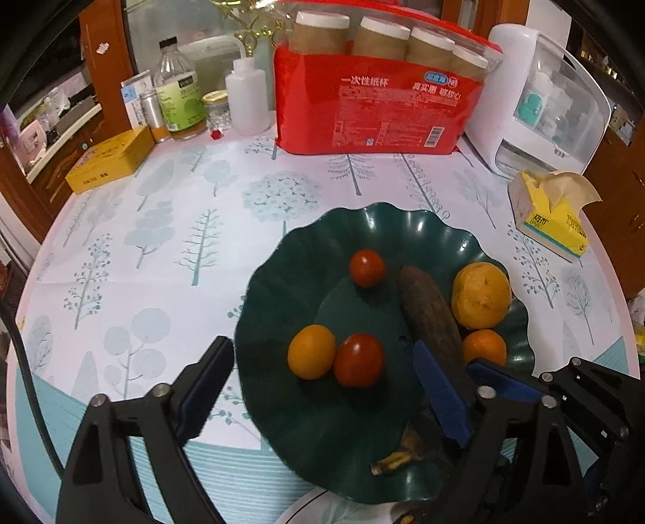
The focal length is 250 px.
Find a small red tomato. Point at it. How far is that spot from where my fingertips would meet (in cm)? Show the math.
Where the fingertips would meet: pixel (320, 337), depth ≈ 13.1 cm
Small red tomato: pixel (366, 267), depth ≈ 18.5 cm
Forward = object depth - fingertip depth = 18.5 - 13.1 = 5.4 cm
Right of the fingertips ≈ 3.4 cm
Down from the fingertips ≈ -3.9 cm
Distance = √(forward² + right² + down²) = √(5.4² + 3.4² + (-3.9)²) = 7.5 cm
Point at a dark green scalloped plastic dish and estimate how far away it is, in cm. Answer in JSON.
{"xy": [407, 226], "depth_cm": 21.8}
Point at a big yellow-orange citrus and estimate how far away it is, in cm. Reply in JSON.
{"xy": [481, 295], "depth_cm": 15.1}
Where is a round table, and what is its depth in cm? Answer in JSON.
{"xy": [169, 226], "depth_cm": 23.4}
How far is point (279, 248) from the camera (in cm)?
18.9
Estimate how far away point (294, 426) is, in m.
0.134
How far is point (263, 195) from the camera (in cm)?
25.8
